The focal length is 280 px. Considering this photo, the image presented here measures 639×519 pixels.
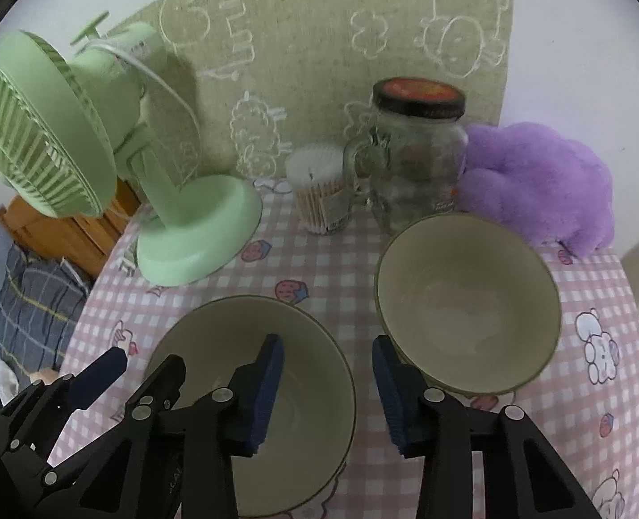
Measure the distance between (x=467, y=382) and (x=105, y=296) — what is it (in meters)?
0.381

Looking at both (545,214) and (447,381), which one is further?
(545,214)

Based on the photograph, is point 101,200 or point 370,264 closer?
point 101,200

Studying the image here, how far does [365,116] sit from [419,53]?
3.77 inches

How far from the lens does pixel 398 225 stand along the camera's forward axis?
0.809 feet

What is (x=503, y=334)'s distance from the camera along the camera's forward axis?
0.498ft

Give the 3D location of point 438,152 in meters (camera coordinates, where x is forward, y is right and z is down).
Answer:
(0.183, 0.089, -0.081)

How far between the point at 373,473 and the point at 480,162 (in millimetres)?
287

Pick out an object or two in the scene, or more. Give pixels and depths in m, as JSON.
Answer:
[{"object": "dark lid", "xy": [420, 106], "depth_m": 0.154}, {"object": "cotton-swab tub", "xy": [320, 191], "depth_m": 0.235}, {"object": "purple plush", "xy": [539, 182], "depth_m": 0.194}]

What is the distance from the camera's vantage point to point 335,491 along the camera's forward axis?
13.6 centimetres

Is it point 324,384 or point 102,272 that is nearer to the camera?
point 324,384

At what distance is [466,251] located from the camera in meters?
0.177

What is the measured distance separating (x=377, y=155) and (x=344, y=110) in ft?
0.349

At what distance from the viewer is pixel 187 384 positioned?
149 mm

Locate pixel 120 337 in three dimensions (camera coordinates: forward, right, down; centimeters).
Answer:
(23.1, -21.5, 8.1)

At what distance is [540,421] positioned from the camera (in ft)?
0.435

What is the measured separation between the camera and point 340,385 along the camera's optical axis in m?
0.124

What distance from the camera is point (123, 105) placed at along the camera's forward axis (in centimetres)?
16.6
